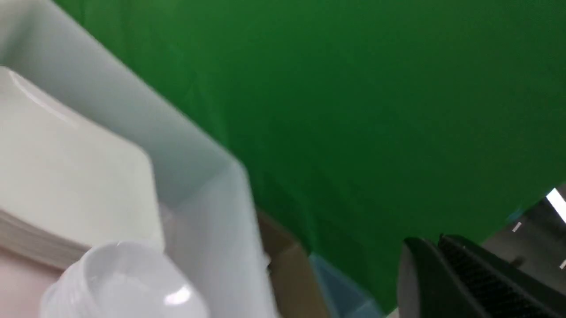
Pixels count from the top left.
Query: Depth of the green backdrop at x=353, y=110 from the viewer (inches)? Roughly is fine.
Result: 27 in from the camera.
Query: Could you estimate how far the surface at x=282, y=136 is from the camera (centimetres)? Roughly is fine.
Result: Its depth is about 68 cm.
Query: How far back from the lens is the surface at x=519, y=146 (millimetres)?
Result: The surface at x=519, y=146 sits about 724 mm away.
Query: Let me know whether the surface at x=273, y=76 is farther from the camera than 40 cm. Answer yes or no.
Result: Yes.
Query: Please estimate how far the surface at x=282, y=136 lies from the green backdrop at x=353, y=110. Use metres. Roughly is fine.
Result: Roughly 0.13 m in a straight line.
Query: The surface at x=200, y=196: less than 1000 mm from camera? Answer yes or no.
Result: Yes.
